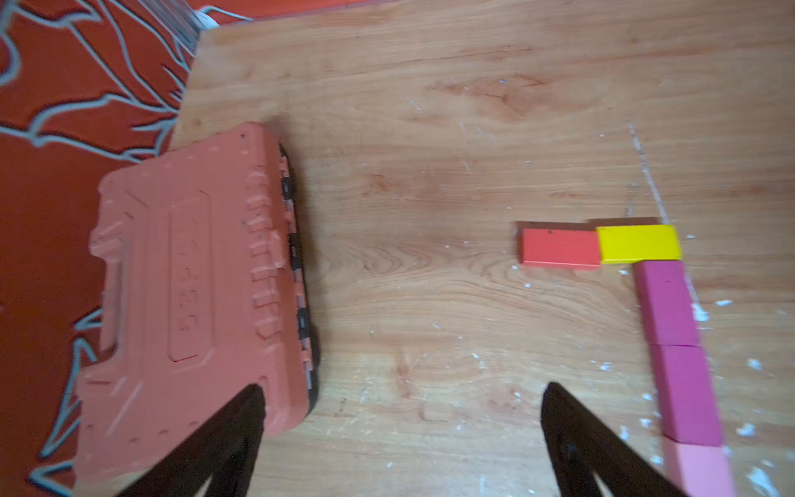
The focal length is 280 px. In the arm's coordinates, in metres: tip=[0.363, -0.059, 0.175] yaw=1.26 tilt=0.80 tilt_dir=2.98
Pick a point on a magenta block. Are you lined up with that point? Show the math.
Magenta block: at (663, 295)
Where the gripper would land, going straight down: (430, 362)
Error right in the picture ≈ 0.183 m
Error up in the picture ≈ 0.046 m
Picture right, in the arm's axes = (cos(yaw), sin(yaw)) = (cos(1.26), sin(1.26)) = (0.306, 0.952)
Picture up, in the arm's axes = (-sin(yaw), cos(yaw)) = (-0.952, 0.306)
Move = error right * picture right + error up * picture up = 0.183 * (0.306, 0.952) + 0.046 * (-0.952, 0.306) = (0.012, 0.188) m
New position = tip + move = (0.363, -0.059) + (0.012, 0.188) = (0.375, 0.129) m
Distance to move = sqrt(0.012^2 + 0.188^2) = 0.188 m
Lined up (within 0.02 m)? 0.188 >= 0.02, so no
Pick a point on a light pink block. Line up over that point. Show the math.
Light pink block: at (697, 464)
Where the gripper would land, going straight down: (430, 362)
Error right in the picture ≈ 0.181 m
Error up in the picture ≈ -0.061 m
Picture right, in the arm's axes = (cos(yaw), sin(yaw)) = (cos(1.26), sin(1.26)) = (0.306, 0.952)
Picture up, in the arm's axes = (-sin(yaw), cos(yaw)) = (-0.952, 0.306)
Move = error right * picture right + error up * picture up = 0.181 * (0.306, 0.952) + (-0.061) * (-0.952, 0.306) = (0.113, 0.154) m
New position = tip + move = (0.363, -0.059) + (0.113, 0.154) = (0.476, 0.095) m
Distance to move = sqrt(0.113^2 + 0.154^2) = 0.191 m
Lined up already (within 0.02 m)? 0.191 >= 0.02, so no
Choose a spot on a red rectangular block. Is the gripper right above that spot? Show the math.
Red rectangular block: at (550, 247)
Where the gripper would land, going straight down: (430, 362)
Error right in the picture ≈ 0.107 m
Error up in the picture ≈ 0.087 m
Picture right, in the arm's axes = (cos(yaw), sin(yaw)) = (cos(1.26), sin(1.26)) = (0.306, 0.952)
Picture up, in the arm's axes = (-sin(yaw), cos(yaw)) = (-0.952, 0.306)
Move = error right * picture right + error up * picture up = 0.107 * (0.306, 0.952) + 0.087 * (-0.952, 0.306) = (-0.050, 0.128) m
New position = tip + move = (0.363, -0.059) + (-0.050, 0.128) = (0.313, 0.069) m
Distance to move = sqrt((-0.050)^2 + 0.128^2) = 0.137 m
Lined up (within 0.02 m)? 0.137 >= 0.02, so no
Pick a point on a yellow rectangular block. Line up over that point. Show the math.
Yellow rectangular block: at (647, 242)
Where the gripper would land, going straight down: (430, 362)
Error right in the picture ≈ 0.181 m
Error up in the picture ≈ 0.087 m
Picture right, in the arm's axes = (cos(yaw), sin(yaw)) = (cos(1.26), sin(1.26)) = (0.306, 0.952)
Picture up, in the arm's axes = (-sin(yaw), cos(yaw)) = (-0.952, 0.306)
Move = error right * picture right + error up * picture up = 0.181 * (0.306, 0.952) + 0.087 * (-0.952, 0.306) = (-0.027, 0.199) m
New position = tip + move = (0.363, -0.059) + (-0.027, 0.199) = (0.336, 0.140) m
Distance to move = sqrt((-0.027)^2 + 0.199^2) = 0.201 m
Lined up already (within 0.02 m)? 0.201 >= 0.02, so no
